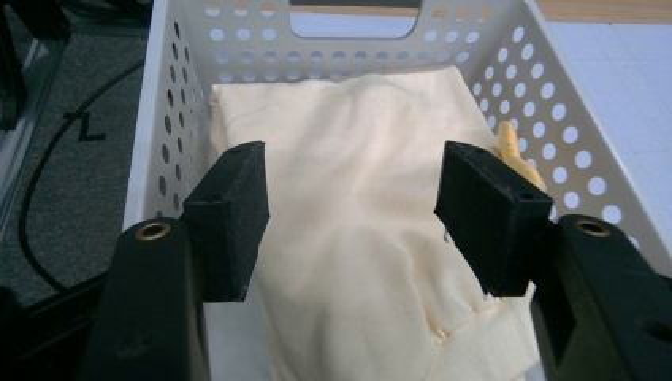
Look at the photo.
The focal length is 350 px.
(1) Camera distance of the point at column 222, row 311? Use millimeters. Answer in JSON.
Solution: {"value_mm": 180}
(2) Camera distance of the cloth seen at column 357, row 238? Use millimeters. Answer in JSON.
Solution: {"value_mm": 165}
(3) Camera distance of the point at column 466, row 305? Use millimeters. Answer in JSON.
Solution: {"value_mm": 147}
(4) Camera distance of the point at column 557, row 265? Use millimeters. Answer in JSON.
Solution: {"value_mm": 72}
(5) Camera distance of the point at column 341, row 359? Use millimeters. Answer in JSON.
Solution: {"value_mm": 126}
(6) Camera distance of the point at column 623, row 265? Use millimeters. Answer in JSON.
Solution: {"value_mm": 63}
